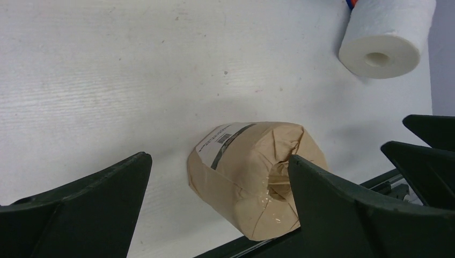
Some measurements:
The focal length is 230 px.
<question>If the printed tan roll at (x=237, y=159) were spun around to face directly toward the white roll at (x=386, y=36), which side of the picture would it be facing, right or left?</question>
<answer>Right</answer>
<question>Which would survive longer if the image were gradually cropped from the left: the white roll at (x=386, y=36) or the printed tan roll at (x=237, y=159)?</question>
<answer>The white roll</answer>
<question>Scanning this photo from bottom to top, which do you reach first, the printed tan roll at (x=237, y=159) or the white roll at (x=386, y=36)?</question>
<answer>The printed tan roll</answer>
